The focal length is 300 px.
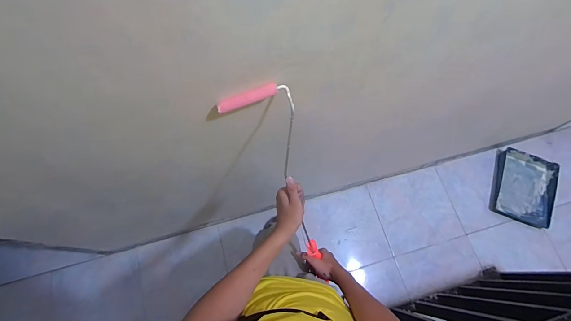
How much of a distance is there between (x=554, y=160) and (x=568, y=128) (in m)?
0.200

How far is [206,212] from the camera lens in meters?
1.197

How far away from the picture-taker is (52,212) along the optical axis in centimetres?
86.8

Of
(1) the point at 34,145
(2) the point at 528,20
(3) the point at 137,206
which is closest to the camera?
(2) the point at 528,20

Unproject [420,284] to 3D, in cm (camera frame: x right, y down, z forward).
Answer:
(63.7, 58.9, 143.6)

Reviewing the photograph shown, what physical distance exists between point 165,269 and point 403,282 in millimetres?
1112

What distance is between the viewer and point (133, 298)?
1.498 m

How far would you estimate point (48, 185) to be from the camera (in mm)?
782

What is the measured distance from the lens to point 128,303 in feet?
4.885

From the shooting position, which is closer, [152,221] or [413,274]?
[152,221]

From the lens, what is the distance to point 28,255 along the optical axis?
4.463 ft

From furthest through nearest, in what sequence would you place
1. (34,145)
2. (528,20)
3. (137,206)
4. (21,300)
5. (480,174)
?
(480,174)
(21,300)
(137,206)
(34,145)
(528,20)

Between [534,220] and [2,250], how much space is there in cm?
259.4

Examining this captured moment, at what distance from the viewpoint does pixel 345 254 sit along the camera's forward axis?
151.6cm

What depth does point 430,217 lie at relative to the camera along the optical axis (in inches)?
62.53

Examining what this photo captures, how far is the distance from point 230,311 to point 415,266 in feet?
4.032

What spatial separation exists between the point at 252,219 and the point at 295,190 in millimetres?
885

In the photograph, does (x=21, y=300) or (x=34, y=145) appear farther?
(x=21, y=300)

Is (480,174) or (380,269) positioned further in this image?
(480,174)

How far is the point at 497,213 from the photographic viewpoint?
1602 millimetres

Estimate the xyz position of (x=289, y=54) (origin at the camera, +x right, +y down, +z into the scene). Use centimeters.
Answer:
(0.7, -16.5, 47.6)

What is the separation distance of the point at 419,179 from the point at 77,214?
60.38 inches

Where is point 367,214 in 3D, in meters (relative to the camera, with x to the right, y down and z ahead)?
(0.426, 0.280, 1.572)
